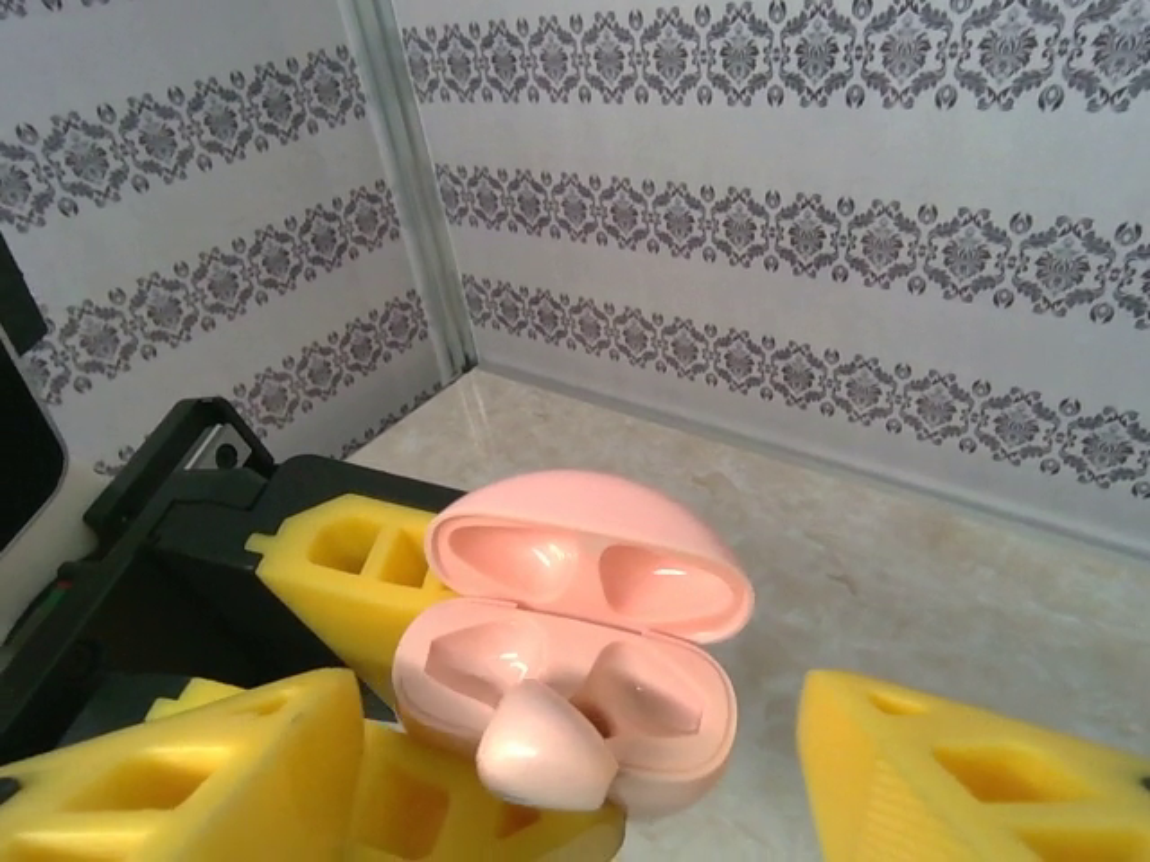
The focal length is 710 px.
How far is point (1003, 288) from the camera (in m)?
0.50
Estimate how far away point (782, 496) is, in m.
0.63
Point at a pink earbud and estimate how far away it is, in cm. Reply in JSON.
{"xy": [541, 744], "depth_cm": 7.9}
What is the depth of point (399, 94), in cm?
74.9
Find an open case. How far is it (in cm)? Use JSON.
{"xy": [593, 559], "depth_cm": 10.0}
